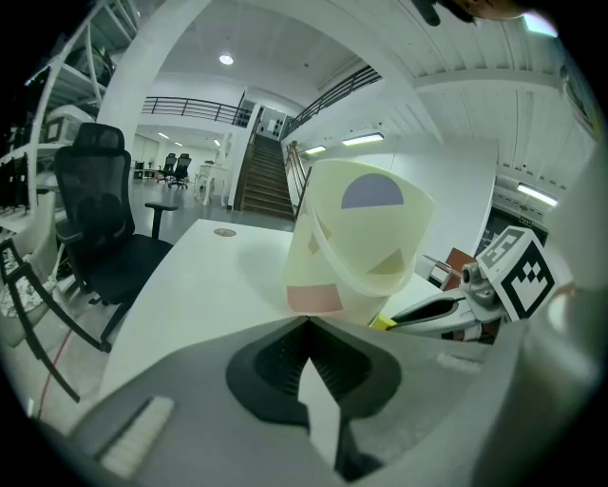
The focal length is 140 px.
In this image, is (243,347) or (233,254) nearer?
(243,347)

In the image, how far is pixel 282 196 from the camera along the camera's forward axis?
3.317 m

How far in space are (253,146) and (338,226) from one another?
9.228 feet

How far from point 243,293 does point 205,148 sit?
7.077 meters

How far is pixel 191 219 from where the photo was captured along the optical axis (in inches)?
63.32

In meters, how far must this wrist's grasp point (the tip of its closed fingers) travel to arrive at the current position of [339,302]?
0.045

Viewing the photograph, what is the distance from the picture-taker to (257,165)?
11.244 ft

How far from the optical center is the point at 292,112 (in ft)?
16.240

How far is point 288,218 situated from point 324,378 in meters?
3.066

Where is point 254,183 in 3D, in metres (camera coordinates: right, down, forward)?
(-1.176, -1.425, 3.020)

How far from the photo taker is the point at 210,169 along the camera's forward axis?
1997 millimetres

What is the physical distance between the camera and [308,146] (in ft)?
13.534

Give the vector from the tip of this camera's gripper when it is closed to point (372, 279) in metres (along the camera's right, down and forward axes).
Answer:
(0.057, -0.021, 0.019)

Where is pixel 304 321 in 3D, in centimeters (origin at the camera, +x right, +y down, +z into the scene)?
(-0.1, 5.5, 9.6)

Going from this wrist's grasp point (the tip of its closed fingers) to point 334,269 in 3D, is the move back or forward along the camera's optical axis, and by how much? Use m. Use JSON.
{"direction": "forward", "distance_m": 0.022}

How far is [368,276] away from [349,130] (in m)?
3.750

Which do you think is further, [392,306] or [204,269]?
[392,306]

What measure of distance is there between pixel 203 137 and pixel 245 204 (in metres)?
4.525

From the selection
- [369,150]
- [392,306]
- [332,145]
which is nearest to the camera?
[392,306]

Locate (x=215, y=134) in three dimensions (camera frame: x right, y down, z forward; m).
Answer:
(-3.369, -4.135, 4.026)

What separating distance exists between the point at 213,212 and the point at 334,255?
2497mm

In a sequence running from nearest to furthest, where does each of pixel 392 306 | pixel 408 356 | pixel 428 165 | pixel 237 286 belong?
pixel 408 356 → pixel 237 286 → pixel 392 306 → pixel 428 165

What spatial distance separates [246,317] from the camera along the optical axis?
0.149 meters

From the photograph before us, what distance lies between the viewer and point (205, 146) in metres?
4.405

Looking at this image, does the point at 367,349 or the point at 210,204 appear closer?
the point at 367,349

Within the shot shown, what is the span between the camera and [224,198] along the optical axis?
2.409 m

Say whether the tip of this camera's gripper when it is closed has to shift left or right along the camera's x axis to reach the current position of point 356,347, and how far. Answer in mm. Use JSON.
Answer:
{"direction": "right", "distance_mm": 18}
